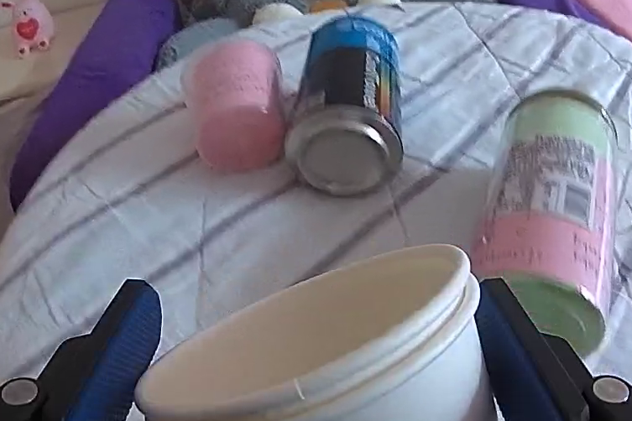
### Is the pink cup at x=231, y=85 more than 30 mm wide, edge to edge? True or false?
true

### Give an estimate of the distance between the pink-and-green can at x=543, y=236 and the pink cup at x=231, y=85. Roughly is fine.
My estimate is 19 cm.

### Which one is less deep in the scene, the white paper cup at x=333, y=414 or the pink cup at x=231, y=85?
The white paper cup is in front.

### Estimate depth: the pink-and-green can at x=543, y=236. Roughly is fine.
It's roughly 18 cm from the lens.

